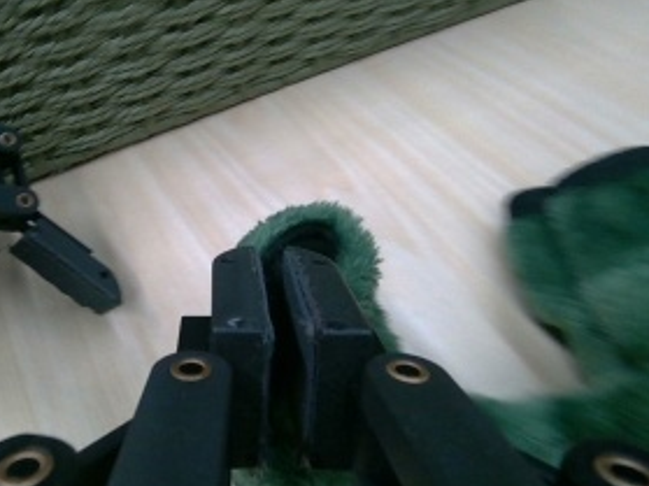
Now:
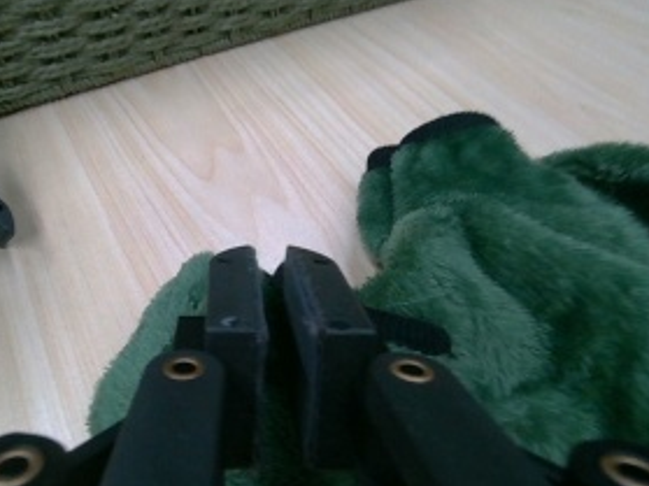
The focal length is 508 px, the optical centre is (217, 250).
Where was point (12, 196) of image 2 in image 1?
[107, 256]
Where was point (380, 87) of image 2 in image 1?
[486, 110]
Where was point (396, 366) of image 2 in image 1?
on the gripper
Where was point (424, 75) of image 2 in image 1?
[531, 94]
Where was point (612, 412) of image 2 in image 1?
out of view
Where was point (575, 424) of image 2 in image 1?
out of view
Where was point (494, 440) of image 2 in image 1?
on the gripper
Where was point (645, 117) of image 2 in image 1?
out of view
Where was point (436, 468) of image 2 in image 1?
on the gripper
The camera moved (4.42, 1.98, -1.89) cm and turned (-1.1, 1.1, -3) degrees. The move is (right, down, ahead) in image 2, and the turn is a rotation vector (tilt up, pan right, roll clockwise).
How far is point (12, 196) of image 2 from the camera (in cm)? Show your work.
Same point in image 1: (107, 256)
Lens distortion: small
Without the rotation = (107, 256) rotated by (1.1, -1.1, 3) degrees = (97, 240)
Parallax in x = 97 - 12 = 85 px
Pixels from centre = 97 - 217 = -120 px
Depth = (focal length * move right - pixels from centre * move ahead) / parallax = (508 * 4.42 - (-120) * (-1.89)) / 85 = (2245.36 - 226.8) / 85 = 2018.56 / 85 = 23.7 cm
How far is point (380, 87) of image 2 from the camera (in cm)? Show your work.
Same point in image 1: (486, 110)
Lens distortion: small
Without the rotation = (486, 110) rotated by (1.1, -1.1, 3) degrees = (482, 115)
Parallax in x = 482 - 380 = 102 px
Pixels from centre = 482 - 217 = 265 px
Depth = (focal length * move right - pixels from centre * move ahead) / parallax = (508 * 4.42 - 265 * (-1.89)) / 102 = (2245.36 - (-500.85)) / 102 = 2746.21 / 102 = 26.9 cm
